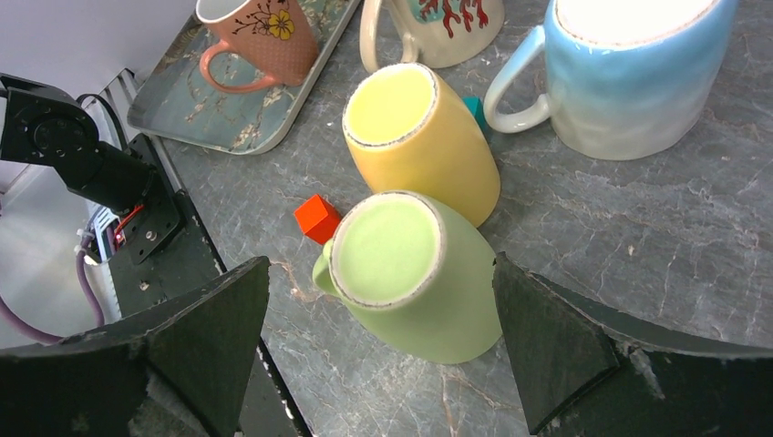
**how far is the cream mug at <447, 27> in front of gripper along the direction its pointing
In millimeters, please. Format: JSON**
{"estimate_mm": 230}

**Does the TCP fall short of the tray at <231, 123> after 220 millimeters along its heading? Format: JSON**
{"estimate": true}

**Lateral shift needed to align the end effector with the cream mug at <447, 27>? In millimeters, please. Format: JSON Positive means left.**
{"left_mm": -51}

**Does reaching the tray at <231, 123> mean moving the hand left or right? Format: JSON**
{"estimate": "left"}

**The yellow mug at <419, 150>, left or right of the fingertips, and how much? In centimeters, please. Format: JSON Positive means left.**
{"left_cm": -1.9}

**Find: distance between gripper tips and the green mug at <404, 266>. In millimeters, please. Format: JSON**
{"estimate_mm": 20}

